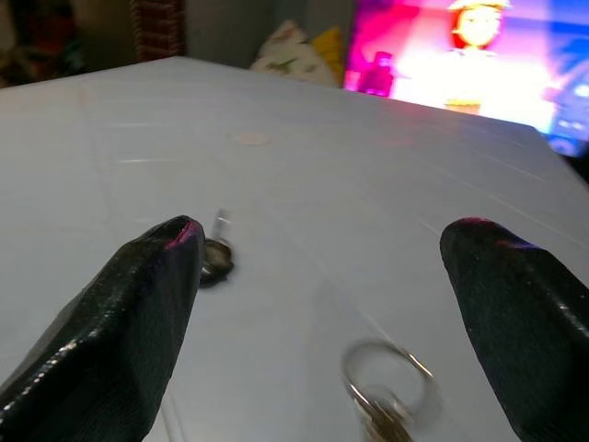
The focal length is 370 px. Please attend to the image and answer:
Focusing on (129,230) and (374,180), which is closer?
(129,230)

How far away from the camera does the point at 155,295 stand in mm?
69

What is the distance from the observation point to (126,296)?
6.3 cm

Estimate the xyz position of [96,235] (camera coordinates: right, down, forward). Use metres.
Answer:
(-0.139, 0.012, 0.259)

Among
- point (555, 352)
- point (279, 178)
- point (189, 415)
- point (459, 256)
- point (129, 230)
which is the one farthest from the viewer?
point (279, 178)

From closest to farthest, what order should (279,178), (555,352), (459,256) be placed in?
1. (555,352)
2. (459,256)
3. (279,178)

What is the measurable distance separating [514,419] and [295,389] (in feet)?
0.366

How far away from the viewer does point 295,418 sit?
0.514ft

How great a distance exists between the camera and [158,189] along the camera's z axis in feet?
1.059

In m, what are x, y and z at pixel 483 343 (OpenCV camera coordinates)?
(0.042, 0.028, 0.083)

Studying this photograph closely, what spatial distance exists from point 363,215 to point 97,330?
26.7 centimetres

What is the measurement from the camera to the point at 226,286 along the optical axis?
22.2 centimetres

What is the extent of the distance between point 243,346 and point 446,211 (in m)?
0.223

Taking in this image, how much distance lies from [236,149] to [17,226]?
0.717ft

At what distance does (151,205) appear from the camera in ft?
0.980

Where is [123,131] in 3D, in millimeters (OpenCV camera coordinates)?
(-204, -104, 440)

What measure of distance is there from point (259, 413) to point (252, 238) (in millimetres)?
131

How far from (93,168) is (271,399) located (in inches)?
11.45

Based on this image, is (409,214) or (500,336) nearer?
(500,336)

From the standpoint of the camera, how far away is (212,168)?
0.371 metres

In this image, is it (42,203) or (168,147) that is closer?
(42,203)

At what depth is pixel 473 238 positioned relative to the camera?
0.089m

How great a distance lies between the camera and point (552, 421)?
0.209 ft
